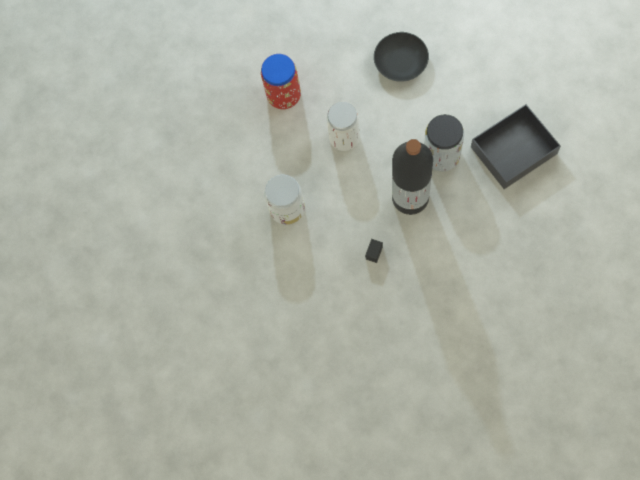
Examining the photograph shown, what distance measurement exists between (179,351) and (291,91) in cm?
66.3

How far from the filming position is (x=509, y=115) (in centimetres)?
232.5

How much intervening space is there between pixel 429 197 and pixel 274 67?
1.554 feet

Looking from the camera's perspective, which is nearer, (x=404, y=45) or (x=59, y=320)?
(x=59, y=320)

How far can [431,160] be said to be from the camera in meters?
2.10

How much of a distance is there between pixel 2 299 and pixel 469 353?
109.2 cm

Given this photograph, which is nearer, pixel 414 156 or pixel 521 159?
pixel 414 156

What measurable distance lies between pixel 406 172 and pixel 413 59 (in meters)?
0.46

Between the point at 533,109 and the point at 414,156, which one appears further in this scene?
the point at 533,109

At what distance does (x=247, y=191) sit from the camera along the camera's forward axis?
236.4 centimetres

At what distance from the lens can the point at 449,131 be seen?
2222 mm

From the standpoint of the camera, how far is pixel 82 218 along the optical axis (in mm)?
2371

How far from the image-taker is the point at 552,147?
7.668 feet

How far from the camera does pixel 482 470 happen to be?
2.13 m

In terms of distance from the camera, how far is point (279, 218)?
7.513 feet

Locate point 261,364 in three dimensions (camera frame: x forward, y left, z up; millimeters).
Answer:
(2235, 132, -281)

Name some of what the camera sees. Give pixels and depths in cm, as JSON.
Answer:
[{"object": "block", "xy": [374, 250], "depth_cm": 226.0}]

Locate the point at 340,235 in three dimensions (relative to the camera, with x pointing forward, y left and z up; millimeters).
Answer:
(2315, -48, 11)
